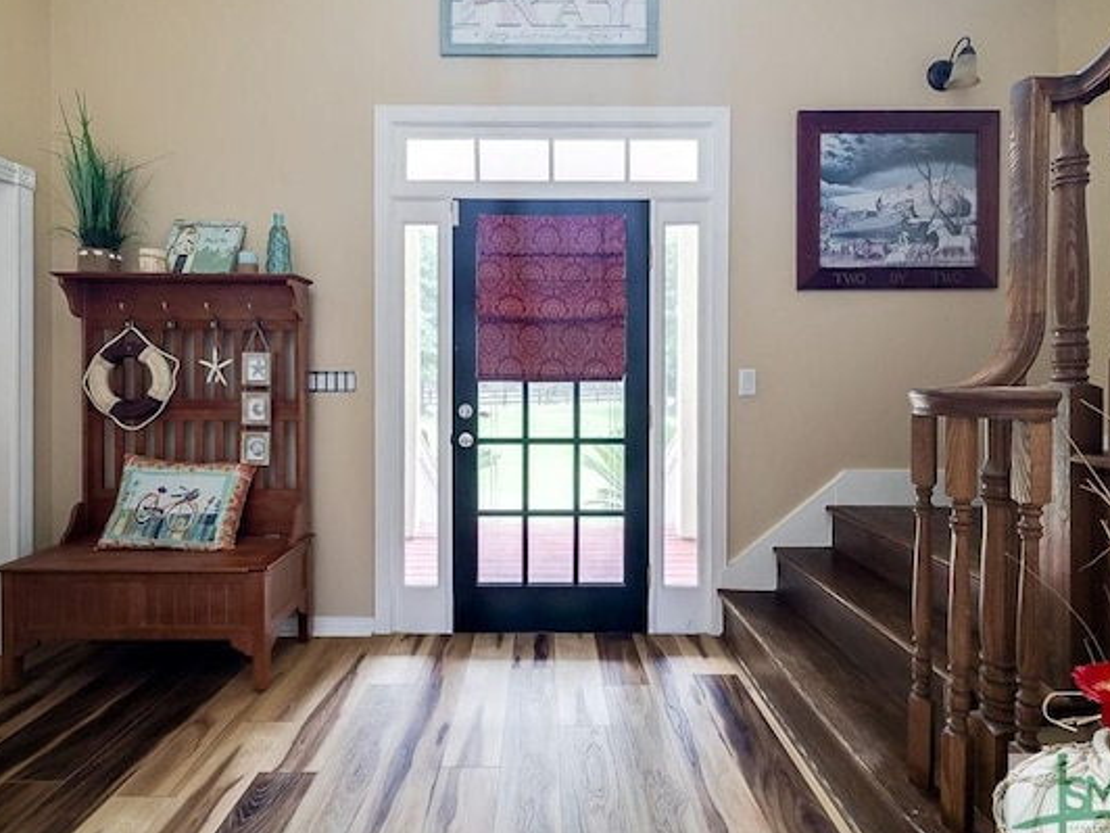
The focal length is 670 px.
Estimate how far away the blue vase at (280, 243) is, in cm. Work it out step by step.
Edge pixels: (278, 212), (278, 274)
Actual size ≈ 27.4 cm
Size in the image = 274 − 212 = 62 px
Distance from the camera = focal length × actual size / size in the image = 670 × 27.4 / 62 = 296.1 cm
